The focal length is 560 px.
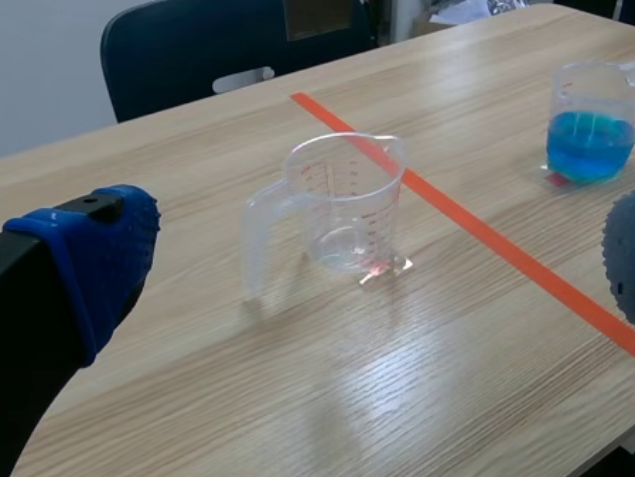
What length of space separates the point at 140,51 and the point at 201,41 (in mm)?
102

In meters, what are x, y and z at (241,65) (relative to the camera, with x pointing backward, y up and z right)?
(-0.911, 0.285, -0.126)

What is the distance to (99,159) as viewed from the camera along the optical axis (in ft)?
2.05

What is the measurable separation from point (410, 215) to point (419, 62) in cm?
35.1

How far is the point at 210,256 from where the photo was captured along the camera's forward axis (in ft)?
1.56

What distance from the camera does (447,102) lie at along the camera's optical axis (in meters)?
0.67

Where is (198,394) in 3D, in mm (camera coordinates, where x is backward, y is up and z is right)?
(-371, -102, -78)

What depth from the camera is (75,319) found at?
0.298 ft

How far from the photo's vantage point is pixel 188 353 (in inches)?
15.68

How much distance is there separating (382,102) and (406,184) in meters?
0.18

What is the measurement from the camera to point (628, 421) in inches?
12.98

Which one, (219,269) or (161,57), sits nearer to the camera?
(219,269)

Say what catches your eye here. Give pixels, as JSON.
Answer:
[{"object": "blue beaker", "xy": [596, 123]}, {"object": "clear beaker", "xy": [347, 204]}]

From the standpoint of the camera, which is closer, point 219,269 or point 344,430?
point 344,430

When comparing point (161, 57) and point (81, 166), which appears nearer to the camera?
point (81, 166)

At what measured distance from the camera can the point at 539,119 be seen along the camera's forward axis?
620mm

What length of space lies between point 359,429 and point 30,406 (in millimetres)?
284

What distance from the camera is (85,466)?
338 millimetres
